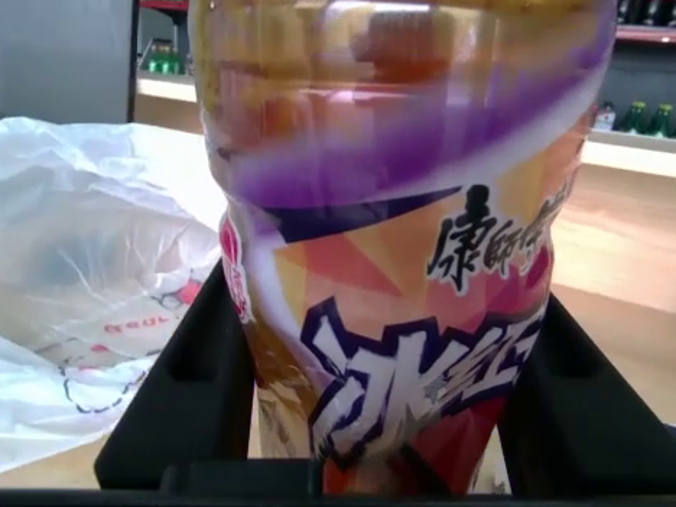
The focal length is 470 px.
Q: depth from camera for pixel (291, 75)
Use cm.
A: 5.8 cm
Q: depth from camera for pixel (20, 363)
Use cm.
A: 30.8 cm
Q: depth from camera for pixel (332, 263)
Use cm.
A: 6.7 cm
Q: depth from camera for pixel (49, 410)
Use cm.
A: 27.7 cm
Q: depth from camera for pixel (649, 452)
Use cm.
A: 6.7 cm
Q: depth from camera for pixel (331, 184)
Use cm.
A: 6.2 cm
